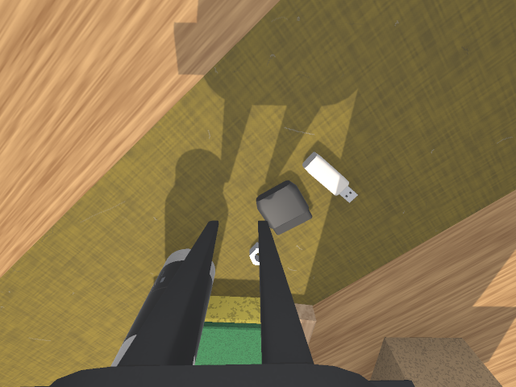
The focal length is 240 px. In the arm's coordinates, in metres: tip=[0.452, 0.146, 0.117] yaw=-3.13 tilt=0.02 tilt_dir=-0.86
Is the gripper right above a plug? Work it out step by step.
Plug: pixel (283, 207)
Going straight down, the gripper lands at: (240, 204)
Offset right in the image ≈ 0.031 m
Offset up in the image ≈ 0.003 m
Image right, in the arm's axes = (cos(yaw), sin(yaw)) = (cos(-3.13), sin(-3.13)) = (-1.000, -0.012)
Image up, in the arm's axes = (-sin(yaw), cos(yaw)) = (0.012, -1.000)
Move = offset right × image right + offset up × image up = 0.031 × (-1.000, -0.012) + 0.003 × (0.012, -1.000) = (-0.031, -0.003) m
Goal = tip + move = (0.452, 0.146) + (-0.031, -0.003) = (0.421, 0.143) m
Length of the move = √((-0.031)² + (-0.003)²) = 0.031 m
Lined up (within 0.02 m)? 0.031 ≥ 0.02, so no
